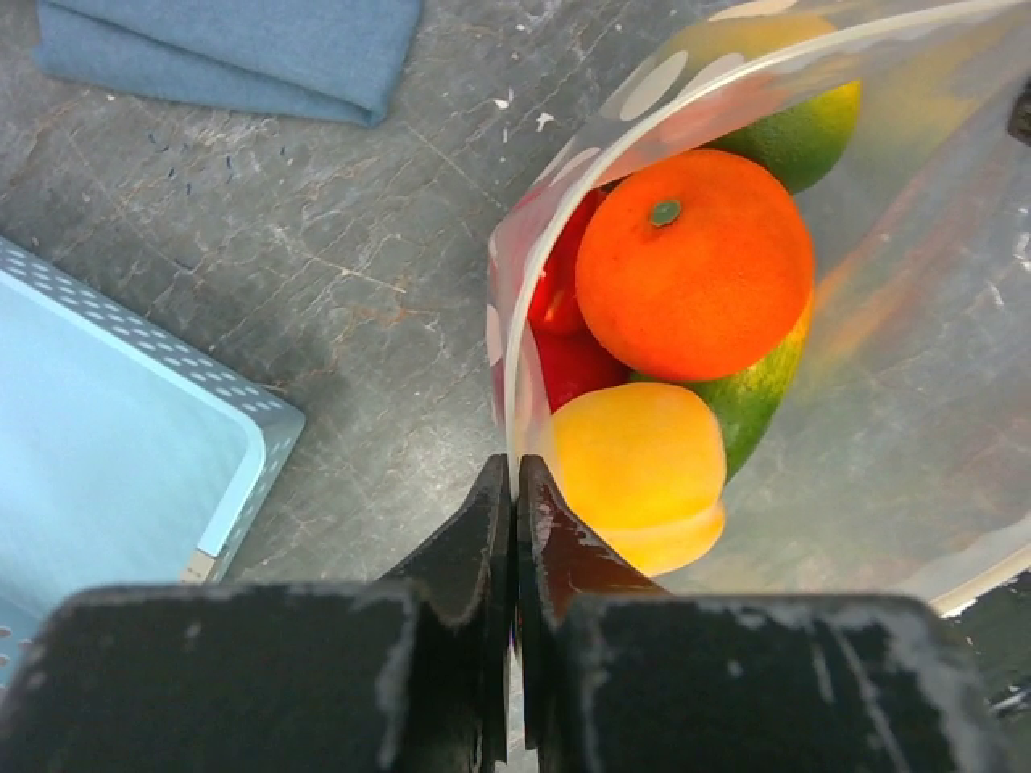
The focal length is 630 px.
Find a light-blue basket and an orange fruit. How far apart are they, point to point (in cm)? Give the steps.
Light-blue basket: pixel (145, 454), depth ≈ 36.2 cm
Orange fruit: pixel (696, 264), depth ≈ 18.7 cm
Gap in the image plane ≈ 28.2 cm
Depth gap = 36.2 - 18.7 = 17.5 cm
Distance = √(gap in the image plane² + depth gap²) = √(28.2² + 17.5²) = 33.2 cm
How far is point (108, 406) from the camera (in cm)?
36.0
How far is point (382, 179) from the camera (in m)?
0.349
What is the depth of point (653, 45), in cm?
33.9
